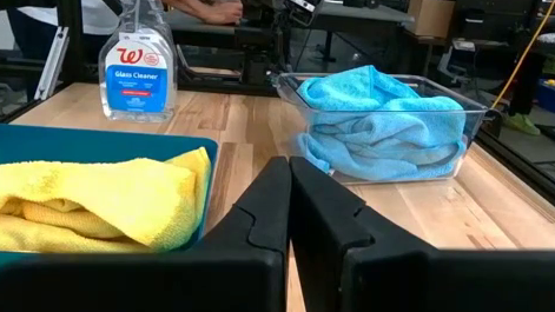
Say which is more distant from the camera: the blue cloth or the yellow towel. Answer in JSON. Answer: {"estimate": "blue cloth"}
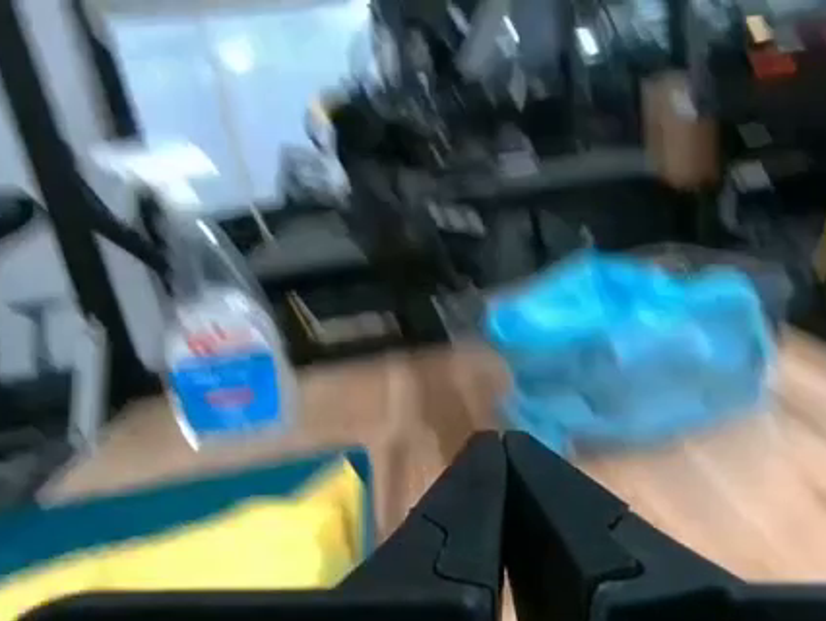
Say which is more distant from the camera: the yellow towel at (278, 544) or the blue cloth at (633, 346). Answer in JSON. Answer: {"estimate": "blue cloth"}
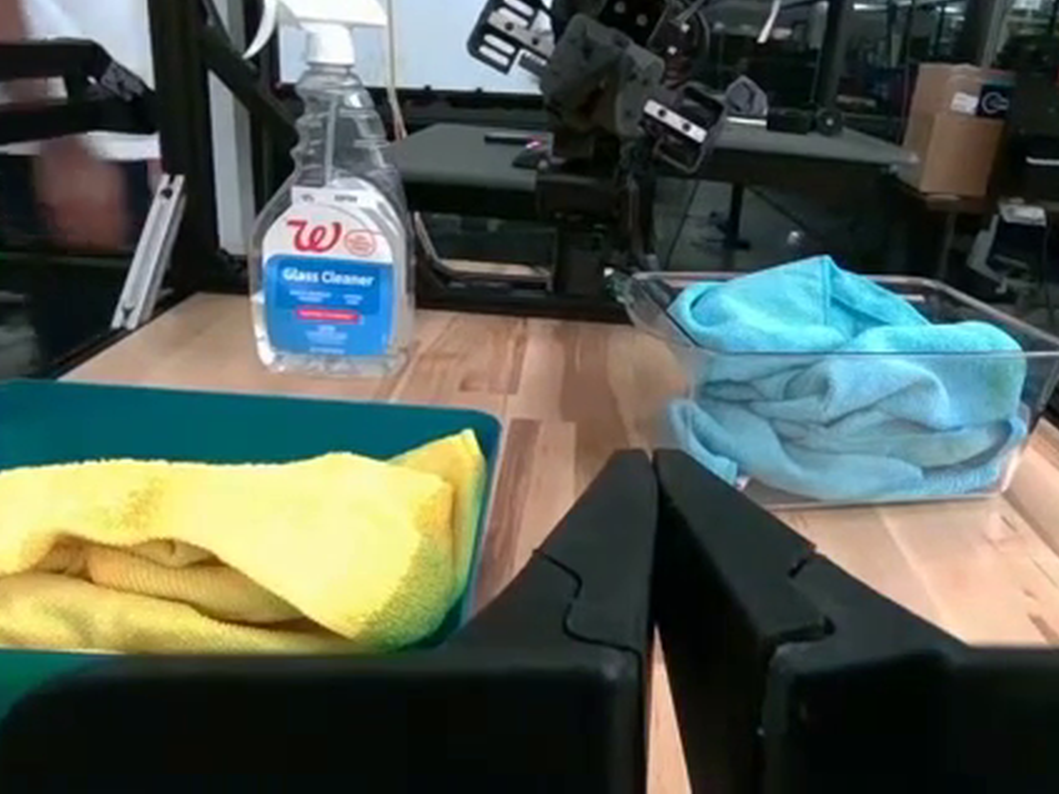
Say which is more distant from the camera: the yellow towel at (113, 555) or the blue cloth. Answer in JSON. Answer: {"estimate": "blue cloth"}
